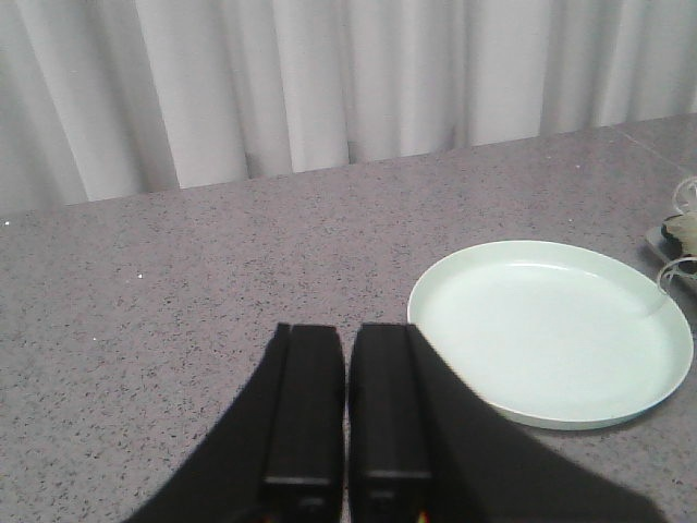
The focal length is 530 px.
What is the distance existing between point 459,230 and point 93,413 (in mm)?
339

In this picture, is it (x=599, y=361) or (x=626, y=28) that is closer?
(x=599, y=361)

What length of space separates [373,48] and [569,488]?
0.619 m

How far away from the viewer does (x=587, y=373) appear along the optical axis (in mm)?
346

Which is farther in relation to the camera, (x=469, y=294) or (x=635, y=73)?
(x=635, y=73)

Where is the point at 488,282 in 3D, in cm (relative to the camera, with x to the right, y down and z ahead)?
(11.3, 3.7, 43.4)

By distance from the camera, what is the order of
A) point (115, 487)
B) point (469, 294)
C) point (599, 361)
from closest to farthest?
point (115, 487)
point (599, 361)
point (469, 294)

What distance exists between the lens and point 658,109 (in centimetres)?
72.5

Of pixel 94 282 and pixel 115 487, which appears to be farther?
pixel 94 282

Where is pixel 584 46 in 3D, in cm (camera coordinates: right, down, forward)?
(29.1, -23.7, 66.7)

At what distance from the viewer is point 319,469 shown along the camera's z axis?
73mm

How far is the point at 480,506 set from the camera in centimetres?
6.2

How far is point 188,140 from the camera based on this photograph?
61.8 centimetres

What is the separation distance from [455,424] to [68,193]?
0.697 metres

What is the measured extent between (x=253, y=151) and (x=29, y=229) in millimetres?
265

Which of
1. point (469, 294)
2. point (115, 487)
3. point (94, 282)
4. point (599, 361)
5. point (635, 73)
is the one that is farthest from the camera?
point (635, 73)

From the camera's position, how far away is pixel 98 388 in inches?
14.94

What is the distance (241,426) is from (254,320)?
0.355 m

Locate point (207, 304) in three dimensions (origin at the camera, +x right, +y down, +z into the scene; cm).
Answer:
(-11.9, 5.6, 44.9)

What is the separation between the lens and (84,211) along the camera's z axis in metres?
0.617

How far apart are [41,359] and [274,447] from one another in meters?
0.407

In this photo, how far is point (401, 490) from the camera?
76 millimetres

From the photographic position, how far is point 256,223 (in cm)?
55.7
